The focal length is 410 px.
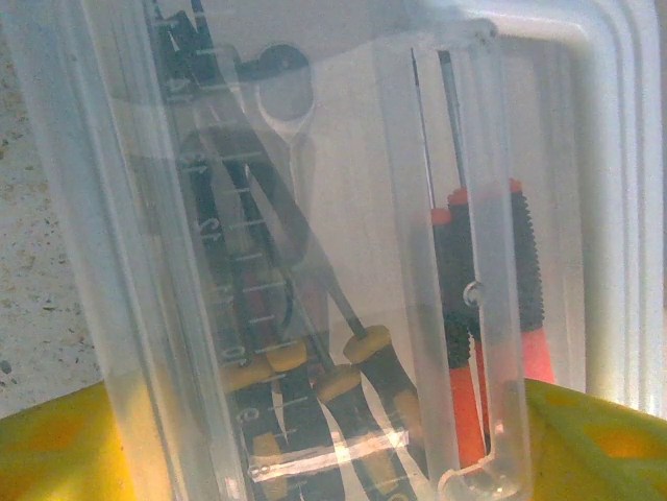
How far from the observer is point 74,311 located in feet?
0.540

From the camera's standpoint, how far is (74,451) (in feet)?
0.200

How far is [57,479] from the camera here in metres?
0.057

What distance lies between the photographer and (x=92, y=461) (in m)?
0.064

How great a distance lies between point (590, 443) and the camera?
6.4cm

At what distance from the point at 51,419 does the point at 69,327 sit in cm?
11.0

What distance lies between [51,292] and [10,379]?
3.7cm

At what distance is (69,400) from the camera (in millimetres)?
77

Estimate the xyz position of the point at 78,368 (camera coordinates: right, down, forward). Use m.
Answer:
(-0.106, 0.049, 0.167)

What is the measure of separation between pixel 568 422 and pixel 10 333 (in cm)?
18.8

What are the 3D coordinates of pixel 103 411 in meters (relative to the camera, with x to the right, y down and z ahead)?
(-0.041, 0.029, 0.072)

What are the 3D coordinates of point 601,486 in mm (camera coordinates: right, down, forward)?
(40, 35, 60)

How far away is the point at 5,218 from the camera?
0.153 metres

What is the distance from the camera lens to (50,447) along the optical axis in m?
0.062

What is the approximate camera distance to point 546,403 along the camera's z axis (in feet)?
0.251
